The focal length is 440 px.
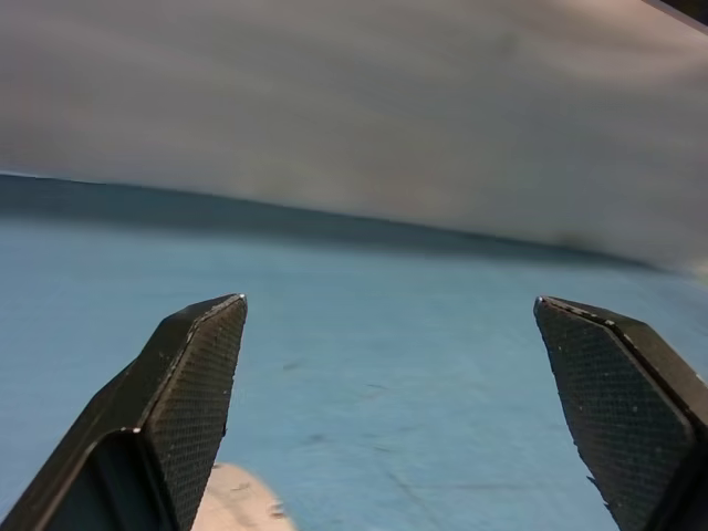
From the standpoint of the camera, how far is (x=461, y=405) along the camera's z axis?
33.4cm

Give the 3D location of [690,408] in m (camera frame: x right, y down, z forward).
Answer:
(0.047, 0.020, 0.060)

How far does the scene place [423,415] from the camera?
31.3cm

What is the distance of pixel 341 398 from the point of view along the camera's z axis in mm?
307

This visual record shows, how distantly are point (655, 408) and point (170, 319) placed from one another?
8.2 centimetres

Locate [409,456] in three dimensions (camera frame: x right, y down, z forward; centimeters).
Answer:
(3.5, 11.9, 27.7)

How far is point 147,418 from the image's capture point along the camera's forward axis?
60 mm

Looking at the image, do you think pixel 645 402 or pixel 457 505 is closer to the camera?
pixel 645 402

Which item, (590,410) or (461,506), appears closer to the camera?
(590,410)

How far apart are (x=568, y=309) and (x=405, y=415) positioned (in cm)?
23.7

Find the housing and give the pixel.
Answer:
[241, 501]

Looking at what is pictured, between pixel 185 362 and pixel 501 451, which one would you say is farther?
pixel 501 451

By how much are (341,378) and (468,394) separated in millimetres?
104

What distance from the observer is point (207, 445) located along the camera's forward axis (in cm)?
8.2

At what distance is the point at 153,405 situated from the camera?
0.062 metres

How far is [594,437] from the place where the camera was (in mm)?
82

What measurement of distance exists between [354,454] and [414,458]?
0.039 meters

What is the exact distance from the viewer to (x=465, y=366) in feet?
1.252
